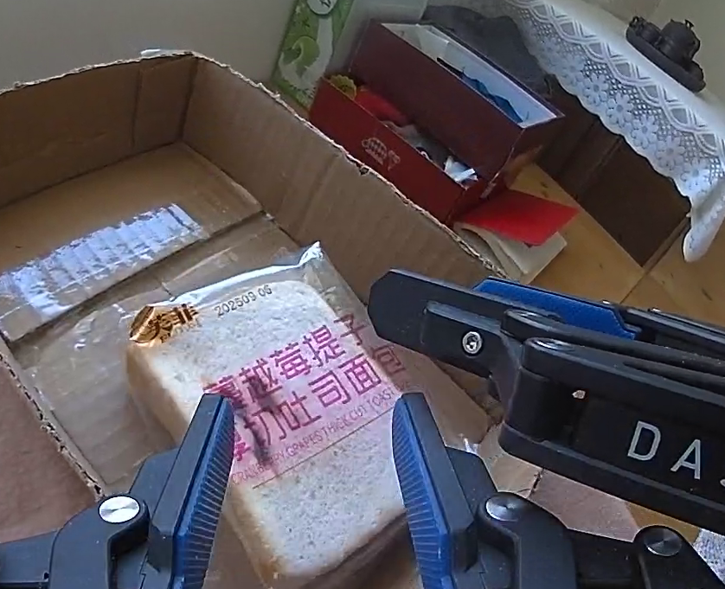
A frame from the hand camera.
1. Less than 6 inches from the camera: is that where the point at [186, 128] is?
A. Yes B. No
B
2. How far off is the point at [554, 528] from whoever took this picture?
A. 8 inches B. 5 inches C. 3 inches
C
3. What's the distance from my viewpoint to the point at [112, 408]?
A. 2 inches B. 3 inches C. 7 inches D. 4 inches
C
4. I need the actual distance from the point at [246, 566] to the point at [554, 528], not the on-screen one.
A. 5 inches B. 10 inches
A
